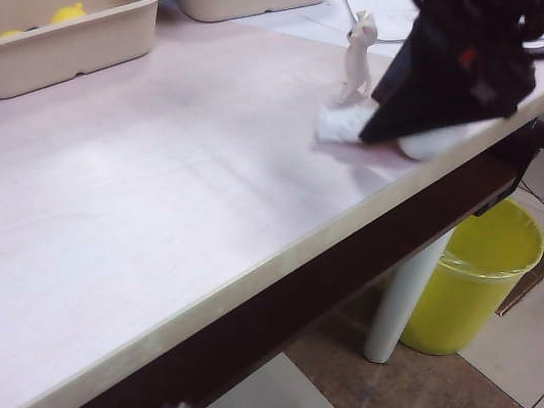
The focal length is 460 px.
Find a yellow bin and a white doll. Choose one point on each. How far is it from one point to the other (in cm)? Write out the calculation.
Yellow bin: at (497, 245), depth ≈ 93.9 cm
White doll: at (363, 35), depth ≈ 30.9 cm
Difference in the image plane ≈ 48.0 cm
Depth difference = 93.9 - 30.9 = 63.0 cm
Straight-line distance = √(difference in the image plane² + depth difference²) = √(48.0² + 63.0²) = 79.2 cm
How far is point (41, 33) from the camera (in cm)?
32.0
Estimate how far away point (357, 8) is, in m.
0.458
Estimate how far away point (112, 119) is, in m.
0.330
